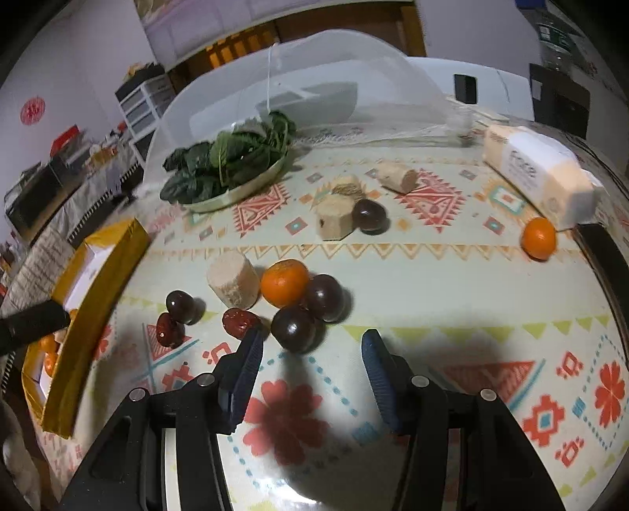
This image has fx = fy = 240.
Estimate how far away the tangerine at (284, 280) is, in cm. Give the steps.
Real span ≈ 3.3 cm
Endpoints: (272, 305), (295, 259)
Span in pixels = sqrt((295 - 272)^2 + (305 - 259)^2) = 51 px
Distance = focal length * real span / span in pixels = 240 * 3.3 / 51 = 15.5 cm
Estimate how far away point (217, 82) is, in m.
0.37
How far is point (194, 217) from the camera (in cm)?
29.3
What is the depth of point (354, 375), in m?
0.13
